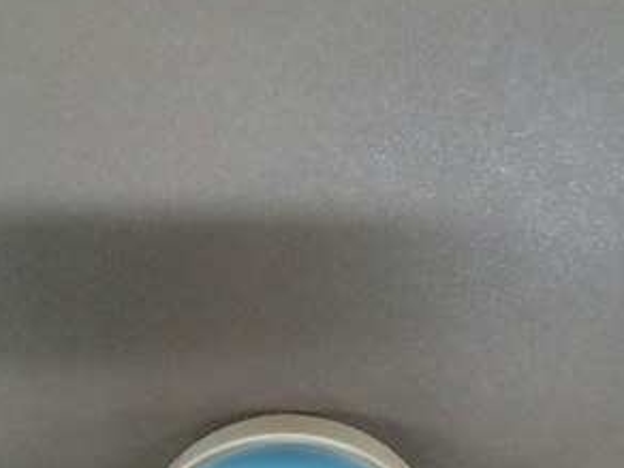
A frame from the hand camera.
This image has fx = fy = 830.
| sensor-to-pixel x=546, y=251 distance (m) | 0.17 |
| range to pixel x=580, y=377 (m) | 0.17 |
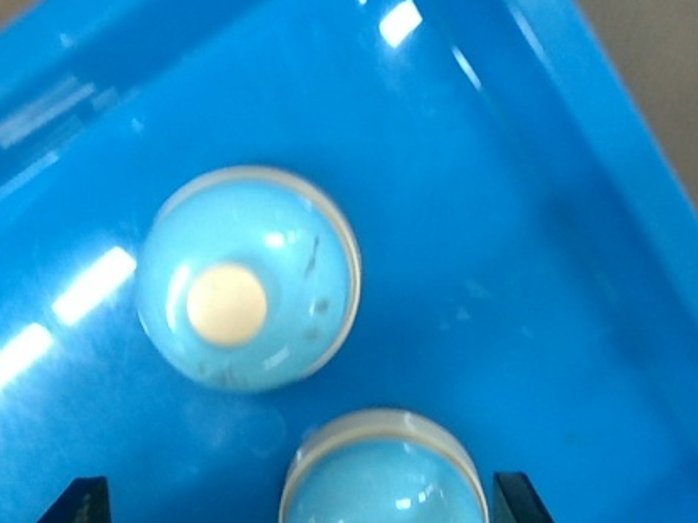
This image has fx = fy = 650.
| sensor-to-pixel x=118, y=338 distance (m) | 0.21 |
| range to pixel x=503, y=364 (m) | 0.20 |
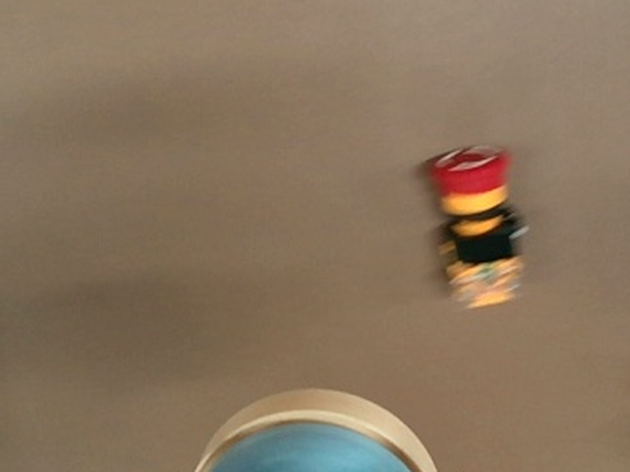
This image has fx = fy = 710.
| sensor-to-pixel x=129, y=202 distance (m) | 0.38 |
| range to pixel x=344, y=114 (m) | 0.36 |
